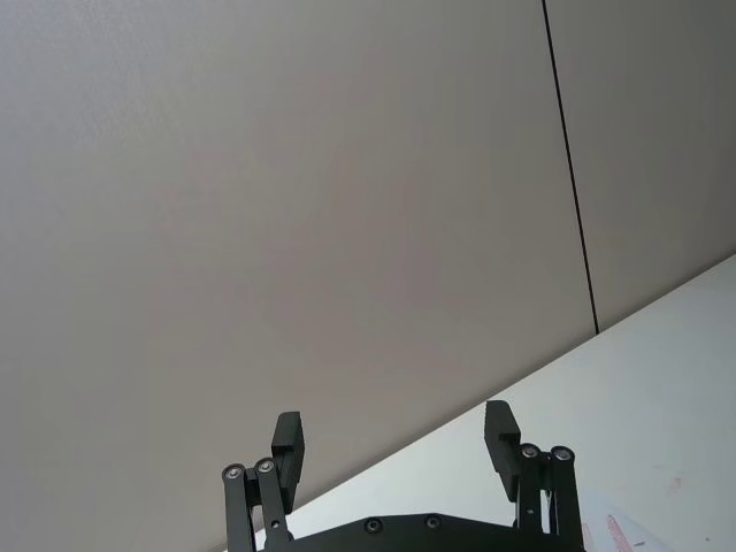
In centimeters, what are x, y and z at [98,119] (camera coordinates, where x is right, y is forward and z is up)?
(-18.7, 31.2, 11.1)

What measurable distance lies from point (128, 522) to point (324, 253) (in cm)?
27.7

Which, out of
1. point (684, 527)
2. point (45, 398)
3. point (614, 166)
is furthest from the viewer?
point (614, 166)

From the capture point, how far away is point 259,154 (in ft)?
1.193

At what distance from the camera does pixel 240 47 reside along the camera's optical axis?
1.127ft

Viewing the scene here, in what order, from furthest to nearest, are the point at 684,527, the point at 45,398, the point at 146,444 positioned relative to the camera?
the point at 146,444, the point at 45,398, the point at 684,527

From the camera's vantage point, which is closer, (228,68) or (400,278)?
(228,68)

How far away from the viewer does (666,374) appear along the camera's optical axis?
0.396m

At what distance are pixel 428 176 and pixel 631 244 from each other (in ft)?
1.092

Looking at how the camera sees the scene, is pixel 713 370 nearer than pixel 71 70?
No

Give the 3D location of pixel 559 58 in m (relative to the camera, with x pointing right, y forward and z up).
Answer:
(0.208, 0.483, 0.237)

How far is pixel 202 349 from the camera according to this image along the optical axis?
1.217ft

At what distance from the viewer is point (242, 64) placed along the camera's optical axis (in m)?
0.346

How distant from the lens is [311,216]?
1.284 ft

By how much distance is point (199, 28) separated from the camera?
329 mm

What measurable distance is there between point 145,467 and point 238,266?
182 millimetres

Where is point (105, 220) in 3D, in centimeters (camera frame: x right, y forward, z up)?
(-18.9, 32.4, 4.2)

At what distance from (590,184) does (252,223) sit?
40.3cm

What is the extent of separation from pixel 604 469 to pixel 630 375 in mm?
114

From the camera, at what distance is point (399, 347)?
0.456 m

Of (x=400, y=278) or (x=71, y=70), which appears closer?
(x=71, y=70)

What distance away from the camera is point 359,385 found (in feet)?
1.454

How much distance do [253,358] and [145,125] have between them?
20.1 cm
